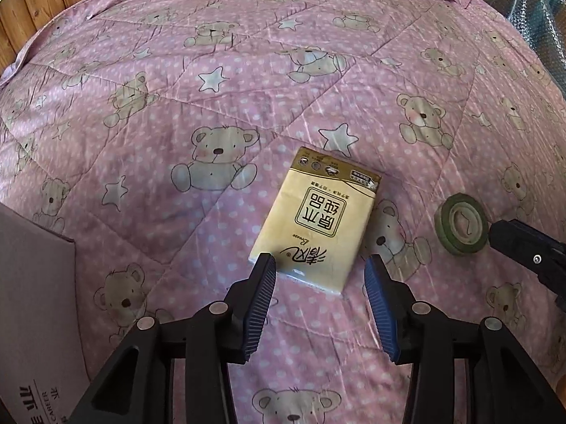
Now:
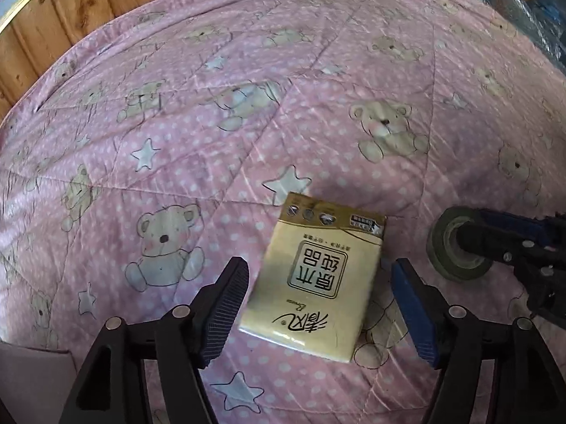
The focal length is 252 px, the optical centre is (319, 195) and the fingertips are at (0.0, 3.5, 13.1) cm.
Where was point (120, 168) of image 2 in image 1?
[183, 85]
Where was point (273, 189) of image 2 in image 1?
[326, 137]
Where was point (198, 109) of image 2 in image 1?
[272, 56]
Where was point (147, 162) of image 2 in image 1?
[214, 85]
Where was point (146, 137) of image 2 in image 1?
[218, 64]
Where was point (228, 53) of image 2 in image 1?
[302, 19]
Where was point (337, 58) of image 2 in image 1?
[394, 54]
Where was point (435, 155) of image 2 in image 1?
[455, 153]
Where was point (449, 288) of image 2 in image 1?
[445, 258]
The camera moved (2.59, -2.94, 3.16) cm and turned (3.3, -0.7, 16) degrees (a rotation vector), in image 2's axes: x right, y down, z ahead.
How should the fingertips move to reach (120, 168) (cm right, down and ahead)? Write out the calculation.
In image 1: (183, 85)
Lens distortion: too large to triangulate
Depth ≈ 16.2 cm
Right of the camera ≈ -16.6 cm
Down from the camera ≈ -2.2 cm
From the fingertips = (right, down, depth) − fingertips = (-16.6, -2.2, 16.2) − (0.0, 3.5, 13.1) = (-16.6, -5.7, 3.1) cm
If I closed now, would that point be between the fingertips? no
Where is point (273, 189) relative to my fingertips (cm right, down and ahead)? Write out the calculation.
In image 1: (326, 137)
Lens distortion: small
Without the rotation = (326, 137) rotated by (-3.3, 0.7, -16) degrees = (315, 152)
Disparity in x = 315 − 273 = 42 px
Pixels from centre = 315 − 319 = -4 px
Depth = (focal length × move right − pixels from centre × move ahead) / disparity = (252 × 2.59 − (-4) × 3.16) / 42 = (652.68 − (-12.64)) / 42 = 665.32 / 42 = 15.8 cm
Right of the camera = (x − centre x) × depth / focal length = (273 − 319) × 15.8 / 252 = -2.9 cm
Down from the camera = (y − centre y) × depth / focal length = (189 − 195) × 15.8 / 252 = -0.4 cm
From the fingertips = (right, down, depth) − fingertips = (-2.9, -0.4, 15.8) − (0.0, 3.5, 13.1) = (-2.9, -3.9, 2.7) cm
If I closed now, would that point be between the fingertips? no
